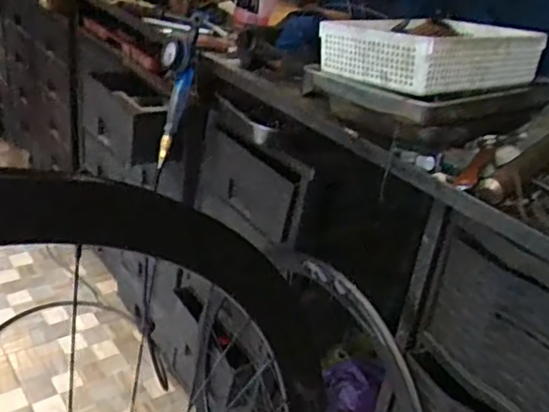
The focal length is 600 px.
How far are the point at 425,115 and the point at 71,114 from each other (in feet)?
4.831

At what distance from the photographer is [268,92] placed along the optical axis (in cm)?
119.9

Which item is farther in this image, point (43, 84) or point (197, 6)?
point (43, 84)

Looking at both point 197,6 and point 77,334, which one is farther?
point 77,334

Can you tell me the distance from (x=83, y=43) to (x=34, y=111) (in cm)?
65.5

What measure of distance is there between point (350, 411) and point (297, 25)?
78.7 centimetres

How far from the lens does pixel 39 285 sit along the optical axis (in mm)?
1883

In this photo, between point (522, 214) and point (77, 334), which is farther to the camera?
point (77, 334)

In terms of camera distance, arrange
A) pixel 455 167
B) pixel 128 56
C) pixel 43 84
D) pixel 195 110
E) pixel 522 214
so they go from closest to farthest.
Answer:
pixel 522 214
pixel 455 167
pixel 195 110
pixel 128 56
pixel 43 84

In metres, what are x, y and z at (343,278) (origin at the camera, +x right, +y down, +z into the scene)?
(0.114, 0.120, 0.993)

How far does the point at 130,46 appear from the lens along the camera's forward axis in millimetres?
1563

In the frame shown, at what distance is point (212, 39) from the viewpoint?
1.417 meters

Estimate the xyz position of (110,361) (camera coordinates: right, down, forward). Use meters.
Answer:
(-0.450, 0.428, 1.657)

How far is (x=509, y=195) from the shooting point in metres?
0.805

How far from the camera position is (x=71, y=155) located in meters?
2.081

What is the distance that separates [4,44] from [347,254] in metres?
2.080

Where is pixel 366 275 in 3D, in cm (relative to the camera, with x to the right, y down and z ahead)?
(15.5, 11.8, 102.0)

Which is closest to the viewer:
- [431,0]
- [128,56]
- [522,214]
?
[522,214]

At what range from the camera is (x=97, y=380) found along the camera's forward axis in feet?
5.225

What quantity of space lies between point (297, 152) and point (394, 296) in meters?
0.316

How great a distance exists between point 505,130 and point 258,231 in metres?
0.524

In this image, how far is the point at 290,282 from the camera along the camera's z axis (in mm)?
1247

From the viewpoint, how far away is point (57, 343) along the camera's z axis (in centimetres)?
169.4
